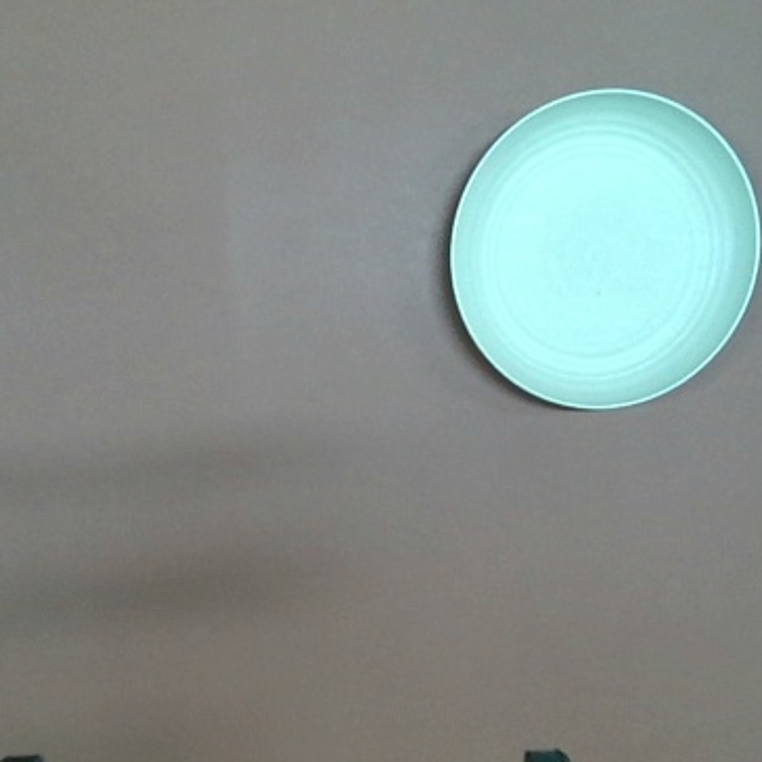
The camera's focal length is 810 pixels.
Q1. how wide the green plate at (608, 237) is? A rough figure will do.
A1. 9 in

